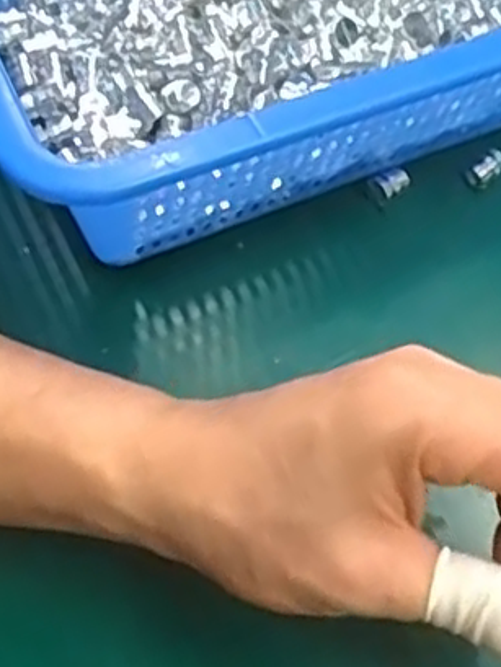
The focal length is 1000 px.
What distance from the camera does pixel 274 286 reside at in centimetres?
44.2

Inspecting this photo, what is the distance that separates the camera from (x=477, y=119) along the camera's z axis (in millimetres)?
426

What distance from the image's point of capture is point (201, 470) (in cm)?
28.0

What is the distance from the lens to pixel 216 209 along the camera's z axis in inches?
15.42

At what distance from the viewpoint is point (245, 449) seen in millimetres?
277

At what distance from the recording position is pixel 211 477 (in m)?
0.279

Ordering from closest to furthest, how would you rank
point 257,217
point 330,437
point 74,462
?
point 330,437
point 74,462
point 257,217

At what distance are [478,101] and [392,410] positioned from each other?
199mm

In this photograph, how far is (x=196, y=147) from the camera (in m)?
0.317

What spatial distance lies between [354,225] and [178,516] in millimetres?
192

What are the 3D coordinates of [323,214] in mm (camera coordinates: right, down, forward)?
(32, -52, 437)

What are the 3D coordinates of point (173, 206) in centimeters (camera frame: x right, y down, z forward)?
(-2.9, -4.8, 37.2)

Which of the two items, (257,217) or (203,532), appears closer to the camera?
(203,532)

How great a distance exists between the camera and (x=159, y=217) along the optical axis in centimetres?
37.5

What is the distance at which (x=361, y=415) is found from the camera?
264mm

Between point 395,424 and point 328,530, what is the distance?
0.114 feet

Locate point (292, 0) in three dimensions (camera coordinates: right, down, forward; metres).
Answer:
(0.019, -0.146, 0.428)

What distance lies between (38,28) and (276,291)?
16.1 centimetres

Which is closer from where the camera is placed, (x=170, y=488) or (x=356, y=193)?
(x=170, y=488)

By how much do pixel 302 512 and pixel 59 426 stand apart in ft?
0.265

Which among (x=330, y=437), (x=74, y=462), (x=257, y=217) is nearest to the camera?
(x=330, y=437)

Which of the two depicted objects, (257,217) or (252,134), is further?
(257,217)

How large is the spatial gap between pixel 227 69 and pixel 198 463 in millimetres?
191
